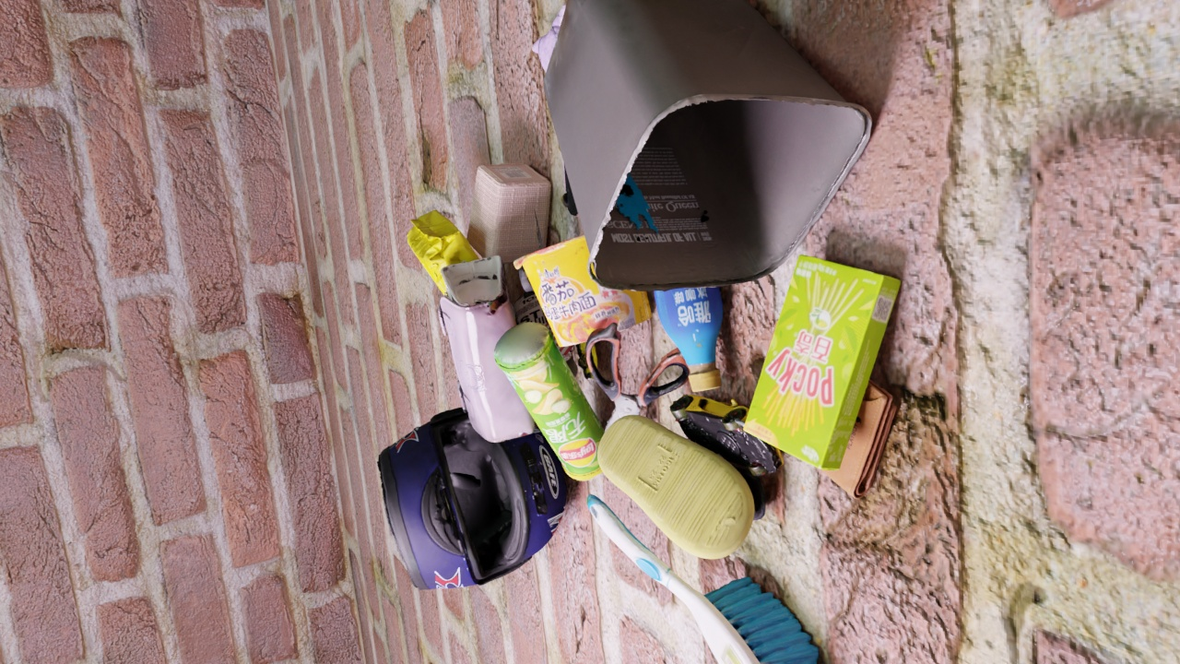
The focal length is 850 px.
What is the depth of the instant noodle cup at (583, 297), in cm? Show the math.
Endpoints: (572, 238), (623, 329)
Physical size: about 11.6 cm
Apparent size = sqrt((623 - 572)^2 + (329 - 238)^2) = 104 px
Depth = focal length * physical size / apparent size = 850 * 11.6 / 104 = 94.8 cm
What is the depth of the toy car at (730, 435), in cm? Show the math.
Endpoints: (676, 400), (781, 464)
Physical size: about 11.9 cm
Apparent size = sqrt((781 - 676)^2 + (464 - 400)^2) = 123 px
Depth = focal length * physical size / apparent size = 850 * 11.9 / 123 = 82.2 cm
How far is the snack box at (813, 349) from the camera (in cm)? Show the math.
Endpoints: (851, 266), (789, 453)
Physical size: about 15.8 cm
Apparent size = sqrt((851 - 789)^2 + (453 - 266)^2) = 197 px
Depth = focal length * physical size / apparent size = 850 * 15.8 / 197 = 68.2 cm
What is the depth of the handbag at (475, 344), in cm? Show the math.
Endpoints: (463, 262), (508, 440)
Physical size: about 23.4 cm
Apparent size = sqrt((508 - 463)^2 + (440 - 262)^2) = 184 px
Depth = focal length * physical size / apparent size = 850 * 23.4 / 184 = 108.1 cm
